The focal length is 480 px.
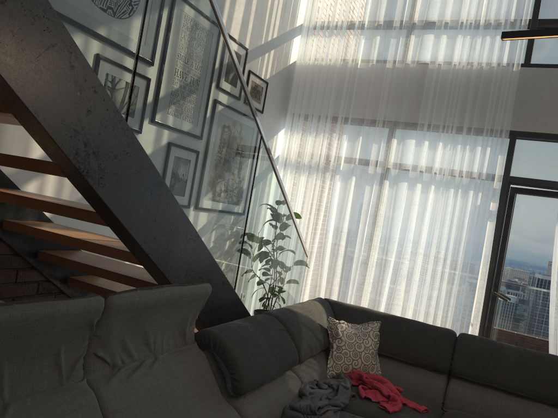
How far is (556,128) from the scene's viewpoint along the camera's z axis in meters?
4.47

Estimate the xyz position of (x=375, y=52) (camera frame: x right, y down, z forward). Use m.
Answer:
(1.03, -1.67, 5.17)

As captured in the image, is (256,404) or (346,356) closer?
(256,404)

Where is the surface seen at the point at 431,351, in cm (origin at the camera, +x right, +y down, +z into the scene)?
(97, 91, 308)

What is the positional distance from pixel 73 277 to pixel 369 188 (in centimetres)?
299

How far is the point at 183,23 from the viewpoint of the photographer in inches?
78.8

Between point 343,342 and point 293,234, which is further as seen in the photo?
point 293,234

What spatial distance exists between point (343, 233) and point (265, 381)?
3.09m

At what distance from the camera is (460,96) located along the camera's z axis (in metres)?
4.67

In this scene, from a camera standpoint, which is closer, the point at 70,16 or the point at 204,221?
the point at 70,16

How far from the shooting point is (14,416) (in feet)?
4.34

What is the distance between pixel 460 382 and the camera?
2.99 metres

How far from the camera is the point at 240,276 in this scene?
9.12 feet

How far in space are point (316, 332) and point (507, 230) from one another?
2810 mm

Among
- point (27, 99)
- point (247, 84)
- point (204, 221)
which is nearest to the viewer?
point (27, 99)

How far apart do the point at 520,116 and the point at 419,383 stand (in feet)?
9.54

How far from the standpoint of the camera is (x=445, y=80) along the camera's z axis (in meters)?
4.74

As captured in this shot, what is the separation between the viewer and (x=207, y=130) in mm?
2272

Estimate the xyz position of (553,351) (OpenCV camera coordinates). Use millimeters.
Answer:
(2274, 1181, 4005)

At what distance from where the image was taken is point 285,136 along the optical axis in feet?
17.8

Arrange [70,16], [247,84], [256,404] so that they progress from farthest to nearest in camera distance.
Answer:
[247,84] → [256,404] → [70,16]

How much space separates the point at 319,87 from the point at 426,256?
2.13 m

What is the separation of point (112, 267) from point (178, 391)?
1.10 metres
